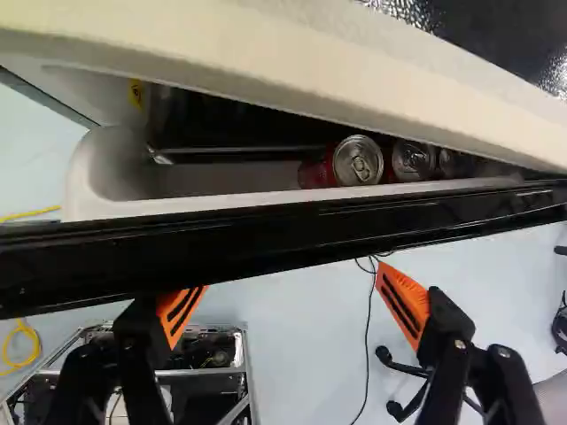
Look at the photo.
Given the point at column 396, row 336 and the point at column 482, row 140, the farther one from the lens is the point at column 396, row 336.
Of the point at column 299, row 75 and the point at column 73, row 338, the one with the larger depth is the point at column 73, row 338.
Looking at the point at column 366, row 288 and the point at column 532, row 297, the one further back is the point at column 532, row 297.
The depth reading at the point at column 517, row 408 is 8 cm.
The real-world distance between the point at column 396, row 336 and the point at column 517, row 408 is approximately 134 cm.
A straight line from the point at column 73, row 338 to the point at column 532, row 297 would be 257 cm long.
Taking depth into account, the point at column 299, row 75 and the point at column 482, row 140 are 13 cm apart.
